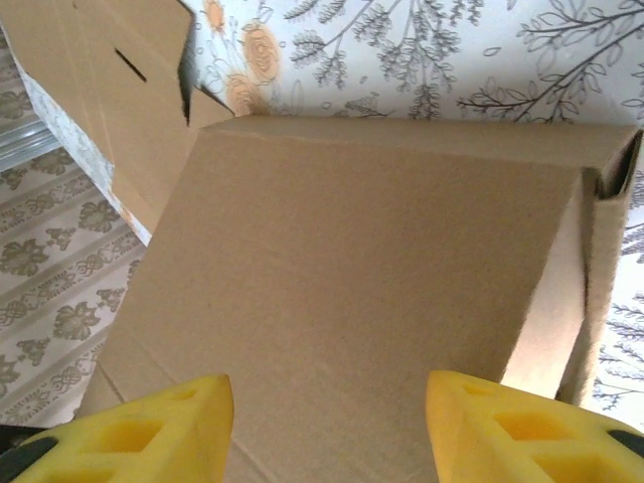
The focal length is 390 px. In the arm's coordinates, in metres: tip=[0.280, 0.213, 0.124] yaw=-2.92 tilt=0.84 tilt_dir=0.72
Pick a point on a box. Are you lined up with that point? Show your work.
Box: at (332, 261)
Spot straight below the gripper: (410, 306)
Gap right in the picture: about -0.033 m
Gap up in the picture: about -0.009 m (measured parallel to the ground, though from here the point appears above the landing spot)
Picture right, in the arm's axes = (cos(yaw), sin(yaw)) = (cos(-2.92), sin(-2.92)) = (-0.976, -0.220)
Picture up, in the arm's axes = (-sin(yaw), cos(yaw)) = (0.220, -0.976)
Move = gap right * picture right + gap up * picture up = -0.033 * (-0.976, -0.220) + (-0.009) * (0.220, -0.976) = (0.030, 0.016) m
Goal = tip + move = (0.280, 0.213) + (0.030, 0.016) = (0.310, 0.229) m
Length of the move = sqrt(0.030^2 + 0.016^2) = 0.034 m
Lined up (within 0.02 m)? 0.034 >= 0.02, so no
